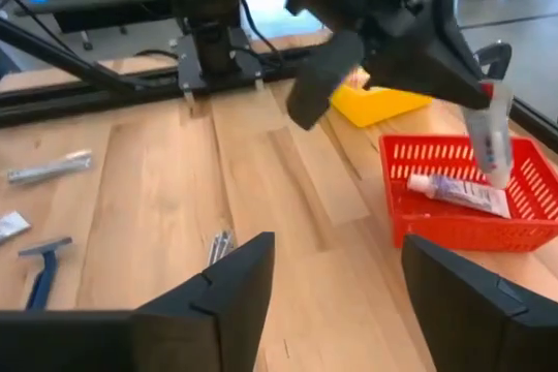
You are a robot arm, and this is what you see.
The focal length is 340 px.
1. If the image were rotated by two quarter turns, would the white mini toothpaste tube sit on the right or left?
Left
2. A hand reaching in from which edge of the photo is less likely to knock the white mini toothpaste tube, left or right?
Left
